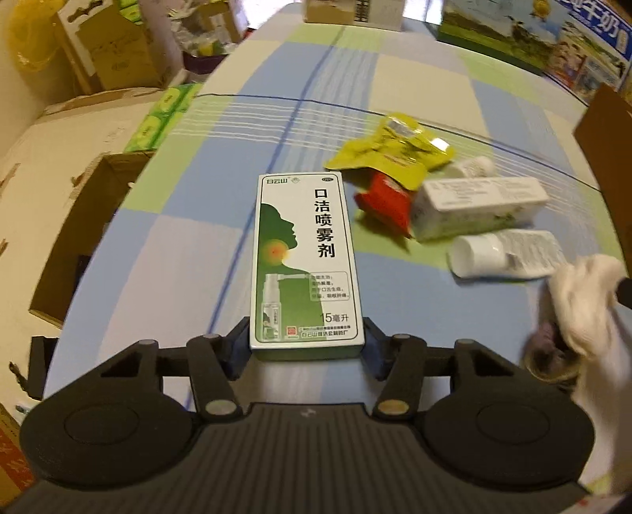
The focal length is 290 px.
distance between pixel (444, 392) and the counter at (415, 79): 14.0 inches
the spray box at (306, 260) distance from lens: 6.0 inches
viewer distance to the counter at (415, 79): 12.5 inches
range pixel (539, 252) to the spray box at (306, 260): 7.6 inches
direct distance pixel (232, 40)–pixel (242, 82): 28.7 inches
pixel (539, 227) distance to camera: 8.3 inches
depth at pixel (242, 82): 11.9 inches
